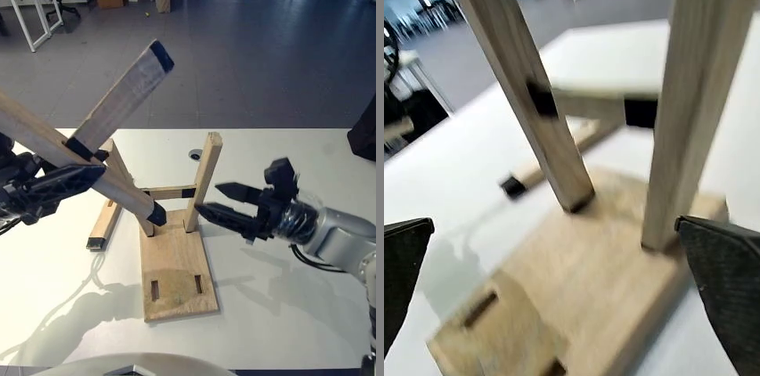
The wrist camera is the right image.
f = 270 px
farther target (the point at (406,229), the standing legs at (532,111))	standing legs at (532,111)
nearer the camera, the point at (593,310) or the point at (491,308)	point at (593,310)
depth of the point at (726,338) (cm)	7.0
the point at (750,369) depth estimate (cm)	6.2
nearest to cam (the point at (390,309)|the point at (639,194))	point at (390,309)
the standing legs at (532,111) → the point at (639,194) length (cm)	11.7
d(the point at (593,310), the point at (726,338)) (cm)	12.4
